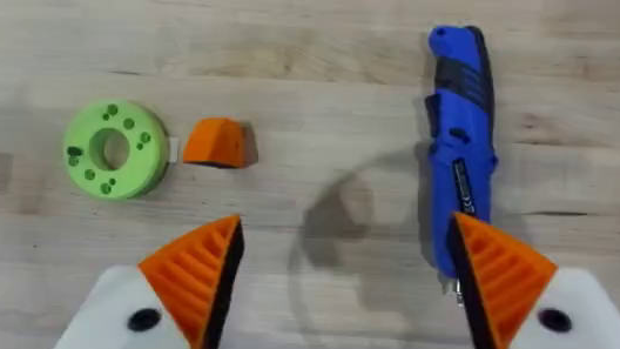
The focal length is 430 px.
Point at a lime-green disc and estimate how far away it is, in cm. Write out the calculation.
Position in the image: (115, 115)
Edges: (63, 149), (168, 149)
Apparent span = 168 − 63 = 105 px
Real span ≈ 8.8 cm
Distance from the camera = focal length × real span ÷ apparent span = 430 × 8.8 ÷ 105 = 36.0 cm
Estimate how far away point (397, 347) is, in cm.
38.6
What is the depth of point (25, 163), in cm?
40.3
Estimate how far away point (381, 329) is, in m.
0.39
